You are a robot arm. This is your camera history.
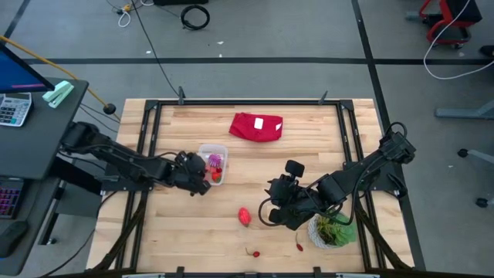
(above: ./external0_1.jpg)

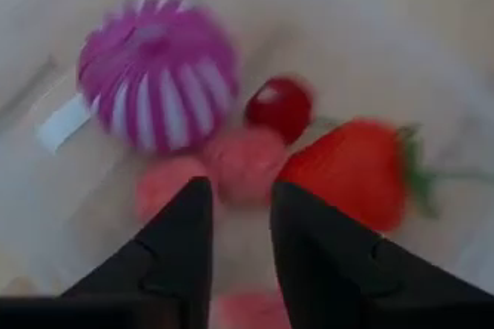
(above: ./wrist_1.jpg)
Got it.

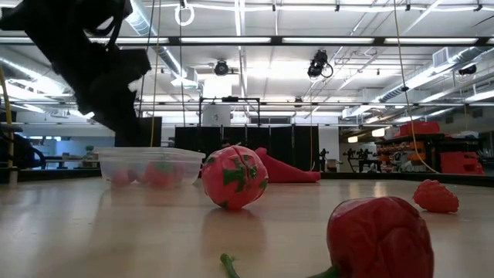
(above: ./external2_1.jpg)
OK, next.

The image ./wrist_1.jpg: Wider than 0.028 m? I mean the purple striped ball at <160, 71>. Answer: yep
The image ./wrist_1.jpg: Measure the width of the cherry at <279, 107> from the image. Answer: 0.022 m
